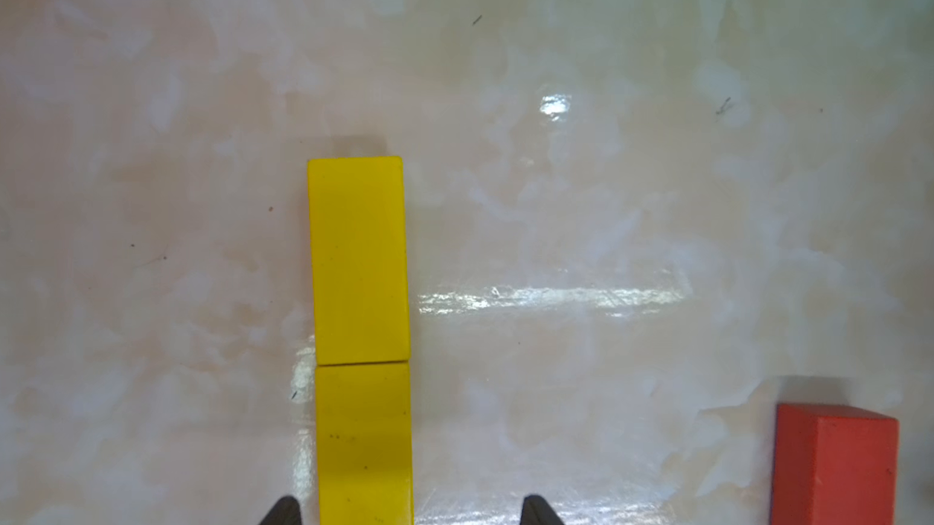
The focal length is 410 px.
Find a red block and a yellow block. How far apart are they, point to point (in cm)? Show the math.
Red block: at (832, 507), depth: about 13.3 cm
Yellow block: at (366, 463), depth: about 12.7 cm
Offset across the image: about 15.4 cm
Depth offset = 13.3 - 12.7 = 0.6 cm
Total distance = sqrt(offset across the image^2 + depth offset^2) = sqrt(15.4^2 + 0.6^2) = 15.4 cm
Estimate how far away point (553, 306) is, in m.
0.144
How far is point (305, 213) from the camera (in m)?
0.140
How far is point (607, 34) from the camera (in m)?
0.143
